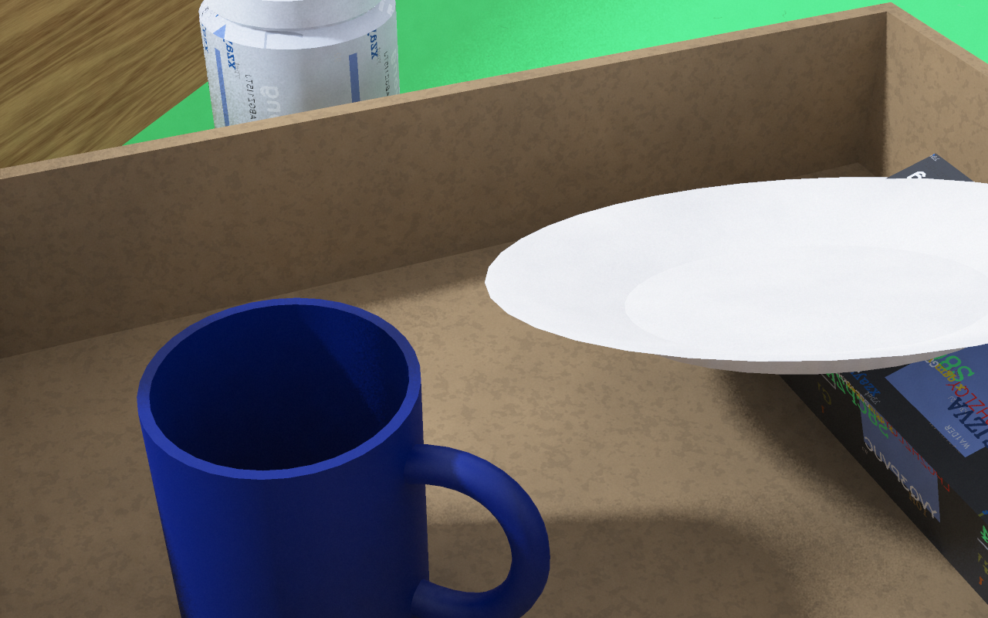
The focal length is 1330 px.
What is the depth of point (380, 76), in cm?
53.0
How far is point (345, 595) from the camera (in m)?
0.335
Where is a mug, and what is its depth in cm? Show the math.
Pixel: (325, 512)
Edge pixels: (147, 458), (479, 458)
Size in pixels = 479 - 147 = 332 px
Actual size ≈ 8.0 cm
Distance from the camera = focal length × actual size / size in pixels = 1330 × 8.0 / 332 = 32.0 cm
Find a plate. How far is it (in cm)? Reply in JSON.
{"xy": [765, 274], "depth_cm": 42.5}
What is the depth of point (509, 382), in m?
0.471
